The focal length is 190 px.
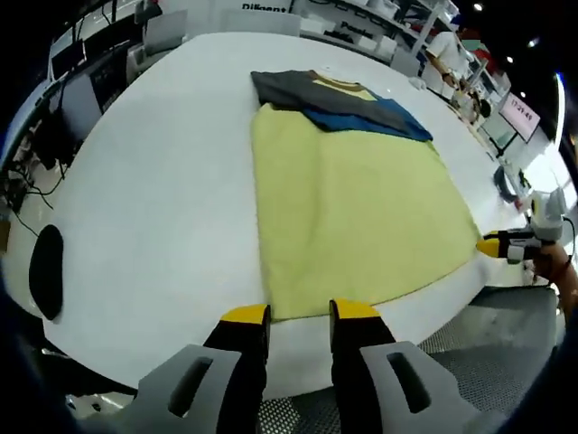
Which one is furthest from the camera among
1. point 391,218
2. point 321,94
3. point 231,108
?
point 321,94

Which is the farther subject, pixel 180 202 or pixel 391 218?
pixel 391 218

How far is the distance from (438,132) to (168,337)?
0.682m

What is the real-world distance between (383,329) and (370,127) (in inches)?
11.04

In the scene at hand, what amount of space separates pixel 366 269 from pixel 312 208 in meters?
0.071

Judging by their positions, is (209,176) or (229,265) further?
(209,176)

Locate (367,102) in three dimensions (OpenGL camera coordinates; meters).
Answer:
(0.144, 0.223, -0.306)

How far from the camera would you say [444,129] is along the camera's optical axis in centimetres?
44.7

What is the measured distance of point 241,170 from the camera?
0.172 m

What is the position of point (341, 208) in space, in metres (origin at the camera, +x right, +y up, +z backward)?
(0.045, 0.008, -0.174)

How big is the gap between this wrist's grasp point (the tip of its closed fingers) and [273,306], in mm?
16

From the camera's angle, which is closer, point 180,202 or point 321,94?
point 180,202

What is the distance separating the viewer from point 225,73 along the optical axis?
273mm

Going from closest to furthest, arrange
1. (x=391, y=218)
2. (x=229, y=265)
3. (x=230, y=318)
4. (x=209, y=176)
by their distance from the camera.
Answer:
(x=230, y=318) → (x=229, y=265) → (x=209, y=176) → (x=391, y=218)

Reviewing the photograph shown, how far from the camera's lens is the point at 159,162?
0.157m

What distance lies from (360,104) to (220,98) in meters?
0.237

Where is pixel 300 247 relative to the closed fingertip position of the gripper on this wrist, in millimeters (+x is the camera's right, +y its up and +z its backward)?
(8, 27, -24)

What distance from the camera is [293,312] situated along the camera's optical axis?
0.407 ft

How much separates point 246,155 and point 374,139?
0.186m

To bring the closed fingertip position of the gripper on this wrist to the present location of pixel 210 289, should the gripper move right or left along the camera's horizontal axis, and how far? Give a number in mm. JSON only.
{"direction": "left", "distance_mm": 56}

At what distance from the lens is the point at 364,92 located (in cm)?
34.0

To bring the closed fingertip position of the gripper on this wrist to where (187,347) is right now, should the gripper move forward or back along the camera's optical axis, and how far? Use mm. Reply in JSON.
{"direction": "back", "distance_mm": 65}

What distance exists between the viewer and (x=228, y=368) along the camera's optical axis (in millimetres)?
53

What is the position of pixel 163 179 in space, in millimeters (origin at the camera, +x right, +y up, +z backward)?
(-124, 36, -149)

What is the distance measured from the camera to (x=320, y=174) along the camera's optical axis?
18.8 centimetres

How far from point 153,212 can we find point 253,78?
275mm

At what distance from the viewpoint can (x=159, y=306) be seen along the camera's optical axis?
0.103m
